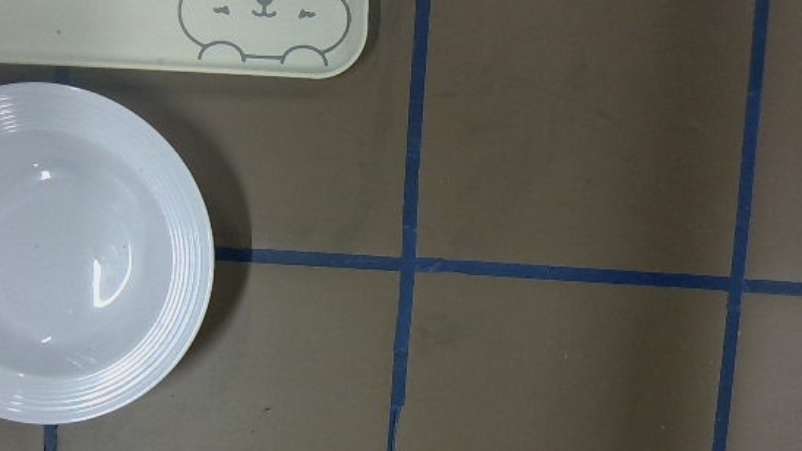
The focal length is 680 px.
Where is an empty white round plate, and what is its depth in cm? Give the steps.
Location: (65, 273)
Opposite edges: (81, 90), (81, 420)
Span in the image = 420 - 90 = 330 px
Actual span ≈ 22.2 cm
Depth = focal length × actual span / span in the image = 680 × 22.2 / 330 = 45.7 cm
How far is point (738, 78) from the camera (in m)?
0.480
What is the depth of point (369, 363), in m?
0.488
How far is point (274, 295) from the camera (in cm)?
48.2
